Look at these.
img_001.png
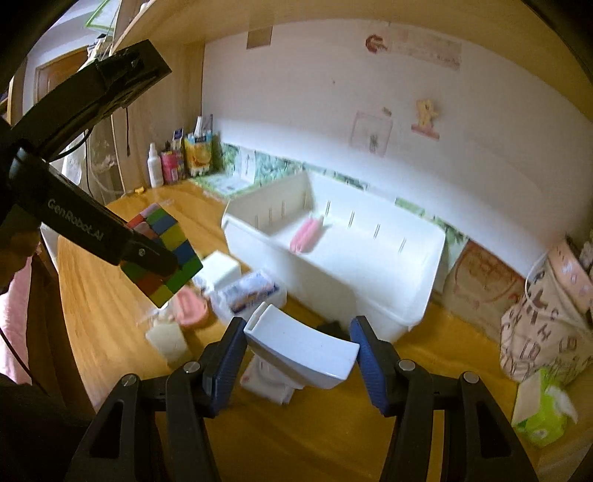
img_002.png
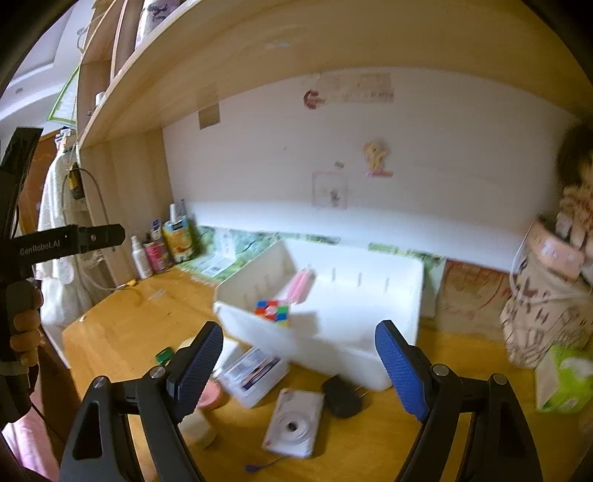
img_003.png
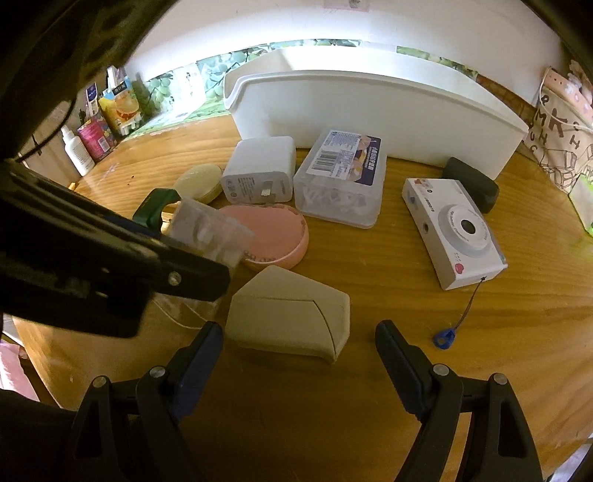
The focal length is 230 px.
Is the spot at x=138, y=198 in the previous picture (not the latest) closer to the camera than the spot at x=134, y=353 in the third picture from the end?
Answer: No.
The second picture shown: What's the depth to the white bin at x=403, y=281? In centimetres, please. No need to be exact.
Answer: 42 centimetres.
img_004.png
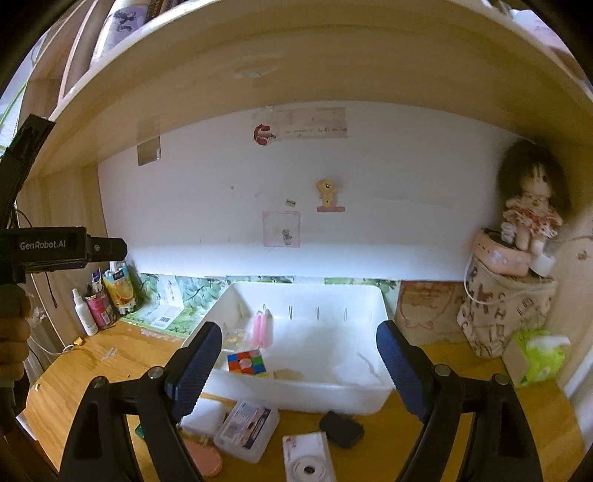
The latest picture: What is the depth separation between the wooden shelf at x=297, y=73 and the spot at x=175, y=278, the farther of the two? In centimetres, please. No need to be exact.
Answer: 31 centimetres.
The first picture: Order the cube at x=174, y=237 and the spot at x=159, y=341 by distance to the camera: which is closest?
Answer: The cube at x=174, y=237.
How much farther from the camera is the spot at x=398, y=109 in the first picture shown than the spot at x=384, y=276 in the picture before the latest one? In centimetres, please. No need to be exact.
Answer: 16 centimetres.
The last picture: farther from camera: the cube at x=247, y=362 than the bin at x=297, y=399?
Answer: Yes.
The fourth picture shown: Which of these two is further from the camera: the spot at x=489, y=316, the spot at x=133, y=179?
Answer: The spot at x=133, y=179.
